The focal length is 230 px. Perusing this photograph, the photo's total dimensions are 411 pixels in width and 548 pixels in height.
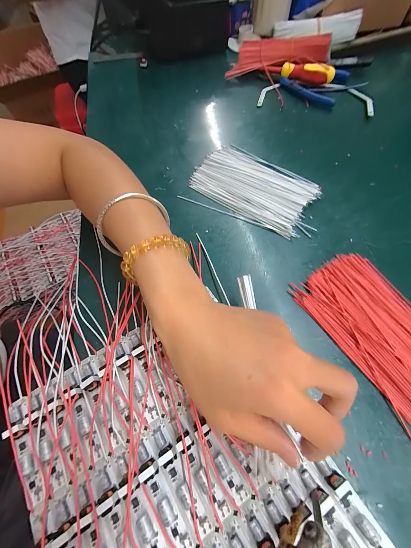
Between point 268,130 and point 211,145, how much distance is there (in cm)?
8.6

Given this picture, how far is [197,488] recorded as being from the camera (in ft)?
0.523

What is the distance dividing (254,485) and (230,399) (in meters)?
0.089

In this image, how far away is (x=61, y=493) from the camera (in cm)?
16.2

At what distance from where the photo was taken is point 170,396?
18.6 cm

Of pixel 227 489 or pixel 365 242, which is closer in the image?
pixel 227 489

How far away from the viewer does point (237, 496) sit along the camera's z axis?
15.7 centimetres

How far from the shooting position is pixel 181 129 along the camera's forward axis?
13.48 inches

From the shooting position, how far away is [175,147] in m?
0.325

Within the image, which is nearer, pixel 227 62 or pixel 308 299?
pixel 308 299

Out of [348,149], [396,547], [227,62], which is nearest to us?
[396,547]

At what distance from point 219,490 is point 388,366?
0.158 metres

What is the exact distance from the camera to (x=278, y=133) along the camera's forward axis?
0.317m

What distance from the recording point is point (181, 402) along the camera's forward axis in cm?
18.4

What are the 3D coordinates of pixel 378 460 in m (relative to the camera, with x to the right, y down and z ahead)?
(0.124, 0.134, 0.164)

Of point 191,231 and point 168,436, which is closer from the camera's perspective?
point 168,436

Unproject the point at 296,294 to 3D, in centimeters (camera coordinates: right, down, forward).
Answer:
(8.8, 2.0, 22.0)

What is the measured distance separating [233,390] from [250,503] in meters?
0.101

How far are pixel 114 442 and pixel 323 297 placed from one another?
0.696ft

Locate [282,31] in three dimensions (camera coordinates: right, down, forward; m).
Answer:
(0.119, -0.372, 0.350)

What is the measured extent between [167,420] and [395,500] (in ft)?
0.540

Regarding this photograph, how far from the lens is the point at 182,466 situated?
0.166 meters

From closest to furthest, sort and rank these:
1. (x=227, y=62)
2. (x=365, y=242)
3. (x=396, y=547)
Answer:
(x=396, y=547) < (x=365, y=242) < (x=227, y=62)
